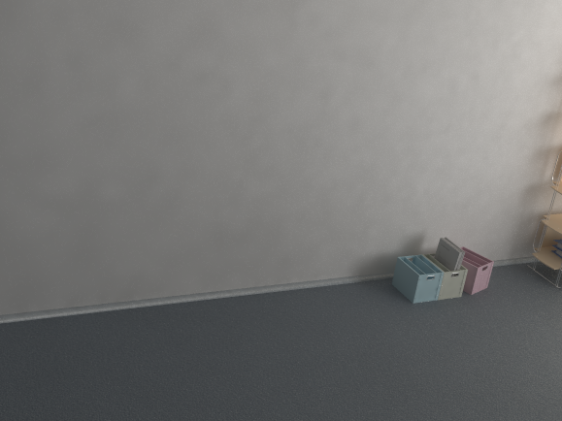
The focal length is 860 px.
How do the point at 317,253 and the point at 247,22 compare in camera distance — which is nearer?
the point at 247,22

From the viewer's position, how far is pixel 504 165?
5.47m

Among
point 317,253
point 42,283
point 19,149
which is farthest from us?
point 317,253

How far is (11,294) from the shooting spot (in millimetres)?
4393

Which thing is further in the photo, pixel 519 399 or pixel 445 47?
pixel 445 47

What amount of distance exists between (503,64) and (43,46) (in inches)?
105

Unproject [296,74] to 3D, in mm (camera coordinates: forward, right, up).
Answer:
(4556, 84, 716)

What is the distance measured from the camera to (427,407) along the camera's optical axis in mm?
4164

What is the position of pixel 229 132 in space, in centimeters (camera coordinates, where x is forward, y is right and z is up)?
(453, -26, 41)

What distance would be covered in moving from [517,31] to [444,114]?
0.67 m

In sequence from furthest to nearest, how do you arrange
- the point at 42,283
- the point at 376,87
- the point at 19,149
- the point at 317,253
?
the point at 317,253 → the point at 376,87 → the point at 42,283 → the point at 19,149

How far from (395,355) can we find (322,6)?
6.16 ft

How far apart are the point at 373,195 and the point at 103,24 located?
74.4 inches

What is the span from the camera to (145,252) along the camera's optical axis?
4.62 meters

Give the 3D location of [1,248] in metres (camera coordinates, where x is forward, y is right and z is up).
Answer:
(4.28, -1.34, -0.19)

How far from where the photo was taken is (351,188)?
5.02 m

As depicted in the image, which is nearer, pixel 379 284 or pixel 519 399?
pixel 519 399

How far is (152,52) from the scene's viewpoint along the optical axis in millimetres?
4184

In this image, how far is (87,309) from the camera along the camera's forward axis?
4586 millimetres

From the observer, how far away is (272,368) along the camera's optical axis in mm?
4323

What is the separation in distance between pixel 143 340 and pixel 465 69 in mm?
2397

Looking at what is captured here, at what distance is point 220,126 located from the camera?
4.50m

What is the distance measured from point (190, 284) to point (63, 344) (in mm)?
808
